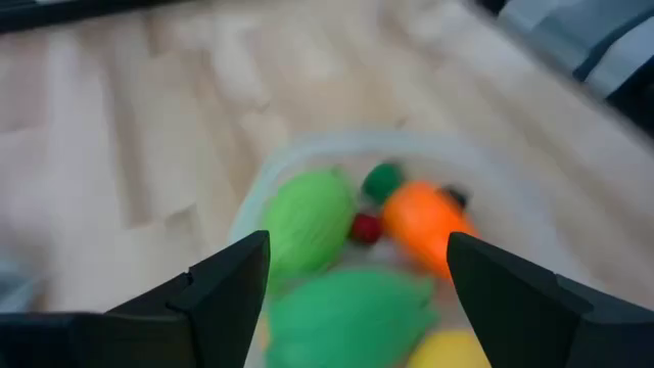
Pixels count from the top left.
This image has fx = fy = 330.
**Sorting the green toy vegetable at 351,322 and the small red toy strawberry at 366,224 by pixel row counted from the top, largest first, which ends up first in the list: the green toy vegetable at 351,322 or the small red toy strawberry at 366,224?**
the green toy vegetable

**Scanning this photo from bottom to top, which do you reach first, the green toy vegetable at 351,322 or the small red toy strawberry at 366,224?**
the green toy vegetable

